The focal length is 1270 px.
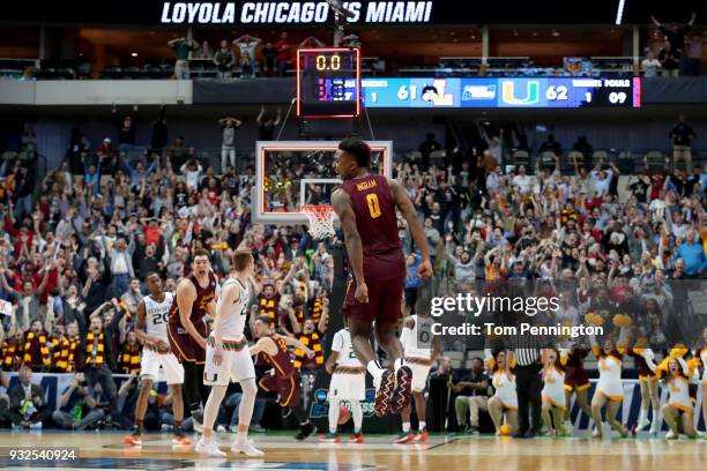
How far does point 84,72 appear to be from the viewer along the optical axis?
3834 centimetres

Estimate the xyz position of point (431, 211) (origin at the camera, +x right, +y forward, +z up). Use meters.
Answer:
(1.76, 28.80, 0.54)

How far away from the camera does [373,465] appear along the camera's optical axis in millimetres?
13258

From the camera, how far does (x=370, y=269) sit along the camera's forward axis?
10914mm

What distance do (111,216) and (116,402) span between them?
9155 mm

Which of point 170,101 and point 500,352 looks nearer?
point 500,352

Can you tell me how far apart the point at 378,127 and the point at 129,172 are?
8745 millimetres

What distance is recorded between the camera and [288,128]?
3953cm

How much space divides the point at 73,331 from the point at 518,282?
8.31m

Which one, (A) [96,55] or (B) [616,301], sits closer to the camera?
(B) [616,301]

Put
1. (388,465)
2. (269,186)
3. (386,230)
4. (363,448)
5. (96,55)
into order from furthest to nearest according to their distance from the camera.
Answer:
(96,55), (269,186), (363,448), (388,465), (386,230)

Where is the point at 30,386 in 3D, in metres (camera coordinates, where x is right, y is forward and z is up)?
(-5.83, 22.98, -2.72)

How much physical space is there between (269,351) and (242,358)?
4261mm

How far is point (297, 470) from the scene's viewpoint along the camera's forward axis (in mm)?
12531

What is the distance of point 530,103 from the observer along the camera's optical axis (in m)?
35.1

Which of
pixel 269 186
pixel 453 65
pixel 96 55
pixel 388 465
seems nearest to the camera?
pixel 388 465

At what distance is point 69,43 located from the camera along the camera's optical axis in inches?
1631

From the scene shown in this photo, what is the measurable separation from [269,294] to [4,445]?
736cm

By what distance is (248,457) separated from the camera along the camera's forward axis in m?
14.6

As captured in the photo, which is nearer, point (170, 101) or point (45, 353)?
point (45, 353)

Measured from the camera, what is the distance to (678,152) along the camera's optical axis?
33.9 meters

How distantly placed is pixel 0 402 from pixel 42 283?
4.30m

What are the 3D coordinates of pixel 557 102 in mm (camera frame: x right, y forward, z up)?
(5588, 34906, 3657)
